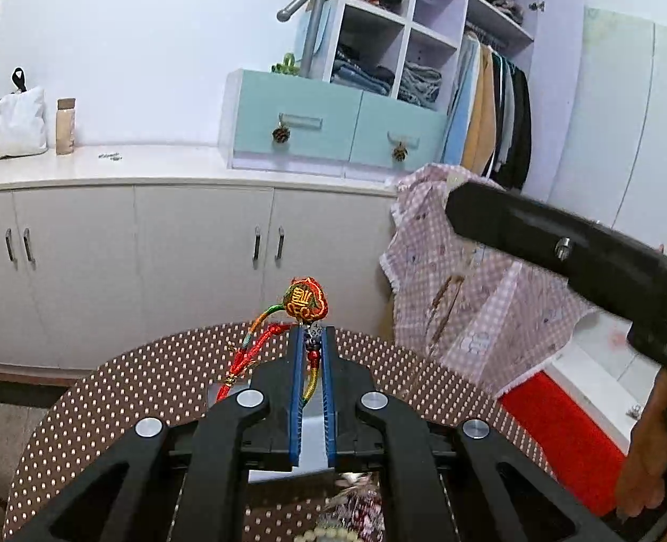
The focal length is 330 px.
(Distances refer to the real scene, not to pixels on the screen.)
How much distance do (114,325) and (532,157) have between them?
1.70 meters

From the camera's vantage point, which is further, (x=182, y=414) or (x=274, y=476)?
(x=182, y=414)

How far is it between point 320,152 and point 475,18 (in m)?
0.97

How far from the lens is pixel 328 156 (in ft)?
3.16

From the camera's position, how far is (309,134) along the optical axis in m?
0.90

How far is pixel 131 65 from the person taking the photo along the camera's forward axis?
816 millimetres

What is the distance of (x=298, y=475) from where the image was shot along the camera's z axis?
0.20 meters

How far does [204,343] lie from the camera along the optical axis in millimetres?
374

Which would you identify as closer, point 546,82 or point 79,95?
point 79,95

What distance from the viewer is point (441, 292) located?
3.041 ft

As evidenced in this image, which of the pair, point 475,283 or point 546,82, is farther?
point 546,82

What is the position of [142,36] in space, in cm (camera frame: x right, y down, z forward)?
(-64.6, -80.5, 77.5)

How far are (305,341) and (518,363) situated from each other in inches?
44.95

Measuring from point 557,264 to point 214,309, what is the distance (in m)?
0.98

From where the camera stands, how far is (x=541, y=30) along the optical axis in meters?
0.95

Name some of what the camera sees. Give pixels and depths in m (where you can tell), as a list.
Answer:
- white cabinet [141, 246]: 0.763 m
- round dotted table [141, 384]: 0.292 m
- pink checked cloth [481, 299]: 0.801 m
- clear packet [353, 506]
- red embroidered charm necklace [306, 300]

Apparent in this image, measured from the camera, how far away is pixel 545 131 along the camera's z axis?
111.1 centimetres

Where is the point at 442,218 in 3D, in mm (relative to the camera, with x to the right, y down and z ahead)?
(328, -153, 945)
